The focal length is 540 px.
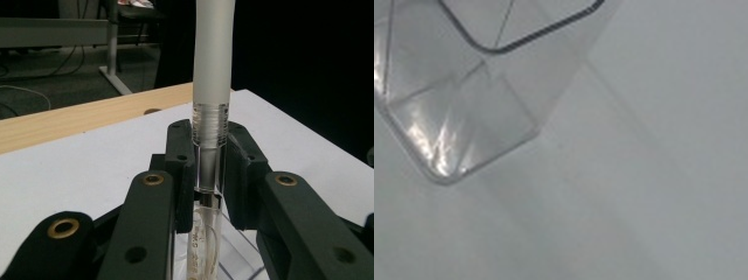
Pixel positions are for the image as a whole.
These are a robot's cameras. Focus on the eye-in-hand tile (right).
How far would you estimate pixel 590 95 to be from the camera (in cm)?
26.7

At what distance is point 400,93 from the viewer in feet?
0.652

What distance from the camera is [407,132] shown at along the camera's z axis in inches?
8.44

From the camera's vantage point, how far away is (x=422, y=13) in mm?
156

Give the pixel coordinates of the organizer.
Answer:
[472,33]

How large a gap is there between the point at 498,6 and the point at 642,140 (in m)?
0.096

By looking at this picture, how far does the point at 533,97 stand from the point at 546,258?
0.215ft

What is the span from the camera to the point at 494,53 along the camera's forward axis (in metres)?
0.147

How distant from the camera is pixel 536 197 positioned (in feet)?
0.751

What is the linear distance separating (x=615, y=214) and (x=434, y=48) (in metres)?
0.116

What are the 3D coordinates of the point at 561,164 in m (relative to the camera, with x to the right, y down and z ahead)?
(-0.001, 0.011, 0.241)

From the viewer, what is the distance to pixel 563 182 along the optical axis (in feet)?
0.779

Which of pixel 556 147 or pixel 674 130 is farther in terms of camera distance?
pixel 674 130

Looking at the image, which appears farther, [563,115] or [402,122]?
[563,115]

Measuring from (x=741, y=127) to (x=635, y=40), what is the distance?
2.80 inches

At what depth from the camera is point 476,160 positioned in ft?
0.712

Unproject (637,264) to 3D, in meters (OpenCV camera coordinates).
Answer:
(0.032, 0.053, 0.230)

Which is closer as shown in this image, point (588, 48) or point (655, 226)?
point (588, 48)
